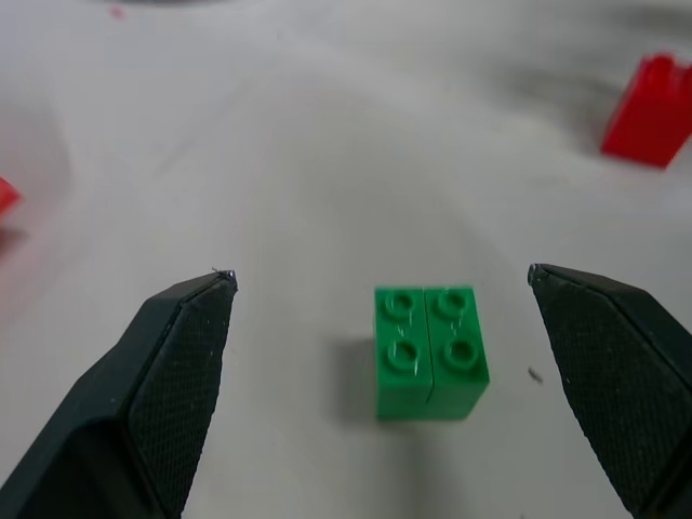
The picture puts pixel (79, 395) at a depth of 58 mm.
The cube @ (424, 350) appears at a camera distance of 127 mm.
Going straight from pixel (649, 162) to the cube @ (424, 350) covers 171 mm.
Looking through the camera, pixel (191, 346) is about 74 mm away.
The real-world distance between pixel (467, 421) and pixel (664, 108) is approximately 167 mm.
